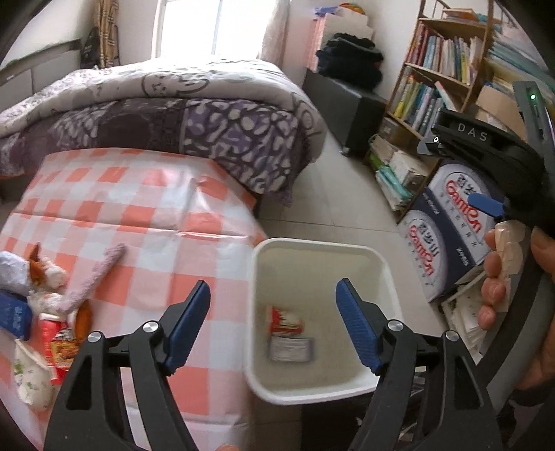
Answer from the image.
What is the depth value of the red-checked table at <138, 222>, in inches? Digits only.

11.0

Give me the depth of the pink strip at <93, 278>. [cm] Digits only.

19.4

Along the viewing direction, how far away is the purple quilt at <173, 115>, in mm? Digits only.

409

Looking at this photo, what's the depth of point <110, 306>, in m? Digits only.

0.193

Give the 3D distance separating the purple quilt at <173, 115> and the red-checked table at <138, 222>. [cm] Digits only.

29.0

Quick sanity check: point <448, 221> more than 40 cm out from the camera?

Yes

